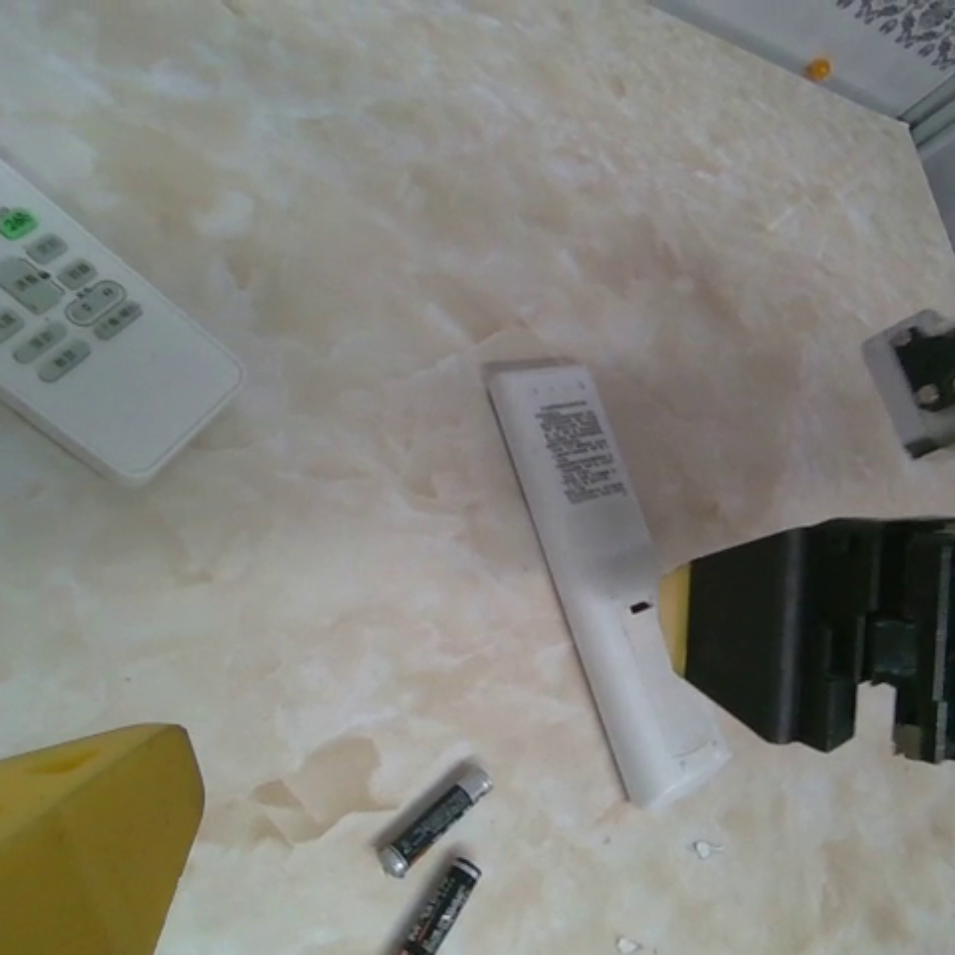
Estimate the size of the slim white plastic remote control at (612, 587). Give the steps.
Actual span ≈ 18.2 cm
Endpoints: (535, 369), (686, 793)
Apparent span = √((686 − 535)² + (793 − 369)²) = 450 px
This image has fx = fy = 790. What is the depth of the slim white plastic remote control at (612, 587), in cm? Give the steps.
Distance from the camera = focal length × actual span / apparent span = 790 × 18.2 / 450 = 32.0 cm
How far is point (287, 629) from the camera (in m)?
0.252
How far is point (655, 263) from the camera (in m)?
0.424
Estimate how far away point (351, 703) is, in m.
0.257
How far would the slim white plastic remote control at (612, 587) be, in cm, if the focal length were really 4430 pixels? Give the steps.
Distance from the camera = focal length × actual span / apparent span = 4430 × 18.2 / 450 = 179.2 cm
